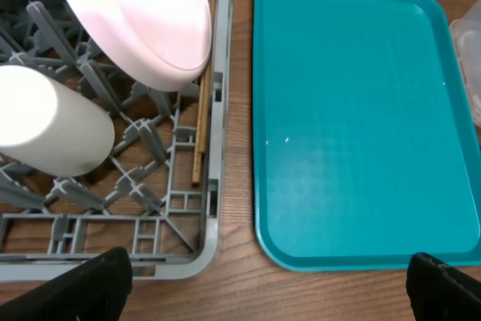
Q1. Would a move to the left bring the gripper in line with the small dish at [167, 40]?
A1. yes

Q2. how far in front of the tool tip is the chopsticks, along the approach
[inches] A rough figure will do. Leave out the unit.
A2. 9

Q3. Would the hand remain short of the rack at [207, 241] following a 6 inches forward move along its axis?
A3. no

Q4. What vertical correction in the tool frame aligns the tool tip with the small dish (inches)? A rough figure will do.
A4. up 2

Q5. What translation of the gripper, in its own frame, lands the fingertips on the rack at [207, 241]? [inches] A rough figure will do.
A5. left 2, then down 3, then forward 3

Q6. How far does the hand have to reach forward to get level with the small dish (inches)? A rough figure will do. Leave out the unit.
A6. 8

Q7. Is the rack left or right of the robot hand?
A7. left

